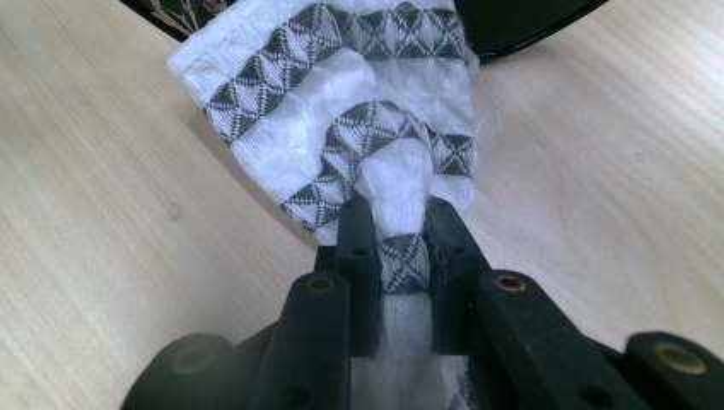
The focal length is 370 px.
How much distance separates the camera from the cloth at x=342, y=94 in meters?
0.091m.

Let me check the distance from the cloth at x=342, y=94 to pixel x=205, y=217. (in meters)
0.068m.

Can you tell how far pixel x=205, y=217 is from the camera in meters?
0.126m.

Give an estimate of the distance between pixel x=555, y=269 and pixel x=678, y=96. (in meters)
0.082m.

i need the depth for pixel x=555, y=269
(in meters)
0.122m.

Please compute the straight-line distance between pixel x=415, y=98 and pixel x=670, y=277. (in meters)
0.104m.

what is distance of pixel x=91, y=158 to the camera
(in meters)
0.132m.

